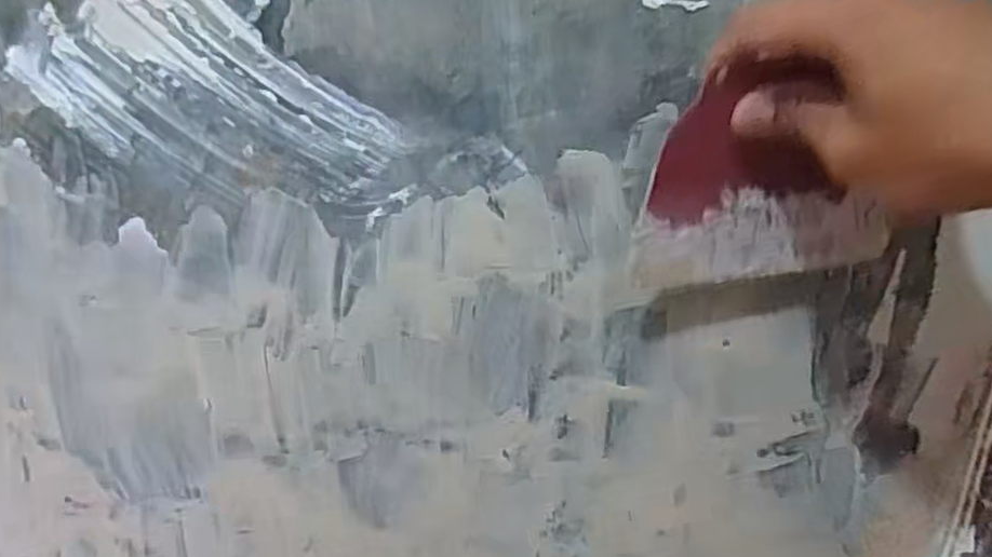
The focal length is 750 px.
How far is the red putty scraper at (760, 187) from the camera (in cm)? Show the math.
Endpoints: (631, 237), (890, 235)
Real size ≈ 11.5 cm
Size in pixels = √((890 - 631)² + (237 - 235)²) = 259 px
Distance = focal length × real size / size in pixels = 750 × 11.5 / 259 = 33.3 cm
